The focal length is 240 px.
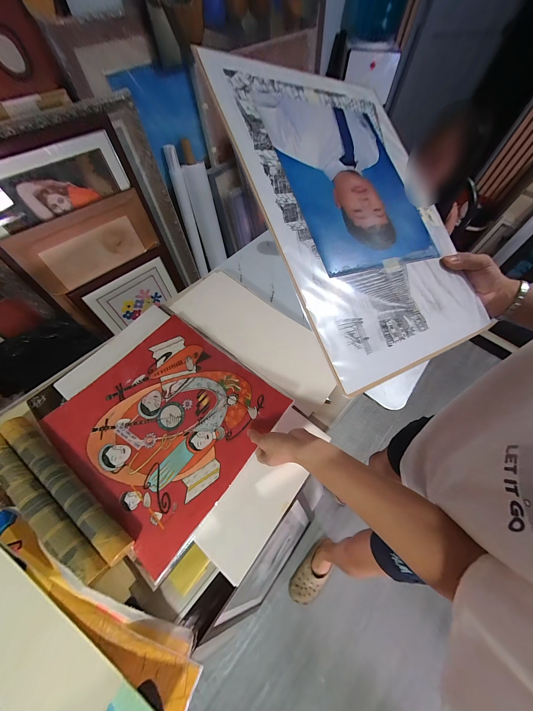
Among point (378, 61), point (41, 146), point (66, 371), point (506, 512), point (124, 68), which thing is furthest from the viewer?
point (378, 61)

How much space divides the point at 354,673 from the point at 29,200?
206.8cm

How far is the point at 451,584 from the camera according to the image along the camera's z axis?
24.8 centimetres

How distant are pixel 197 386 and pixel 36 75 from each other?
109.2 centimetres

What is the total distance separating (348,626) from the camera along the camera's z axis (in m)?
0.974

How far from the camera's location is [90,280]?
1.047 metres

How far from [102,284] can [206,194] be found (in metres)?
0.693

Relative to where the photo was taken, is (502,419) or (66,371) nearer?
(502,419)

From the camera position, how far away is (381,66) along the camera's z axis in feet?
5.287

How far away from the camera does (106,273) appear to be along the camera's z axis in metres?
1.074

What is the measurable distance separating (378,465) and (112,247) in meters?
1.317

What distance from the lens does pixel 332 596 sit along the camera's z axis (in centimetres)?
102.2

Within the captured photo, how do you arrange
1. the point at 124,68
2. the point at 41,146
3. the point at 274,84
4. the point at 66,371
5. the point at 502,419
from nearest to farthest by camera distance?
the point at 502,419
the point at 274,84
the point at 66,371
the point at 41,146
the point at 124,68

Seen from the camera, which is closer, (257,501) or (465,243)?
(257,501)

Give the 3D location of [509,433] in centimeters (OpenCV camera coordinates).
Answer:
(25.9, 8.3, 25.9)

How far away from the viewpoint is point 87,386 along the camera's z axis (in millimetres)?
590

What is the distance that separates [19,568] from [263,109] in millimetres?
748

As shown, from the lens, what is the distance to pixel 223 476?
475 millimetres

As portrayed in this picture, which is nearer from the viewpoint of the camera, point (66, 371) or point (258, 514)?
point (258, 514)

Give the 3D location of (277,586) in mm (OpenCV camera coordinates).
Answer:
(45, 928, 976)

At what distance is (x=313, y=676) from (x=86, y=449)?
119.6 centimetres

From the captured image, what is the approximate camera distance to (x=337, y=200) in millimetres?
295

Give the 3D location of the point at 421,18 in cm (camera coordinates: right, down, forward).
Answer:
(93.0, -202.1, 145.8)
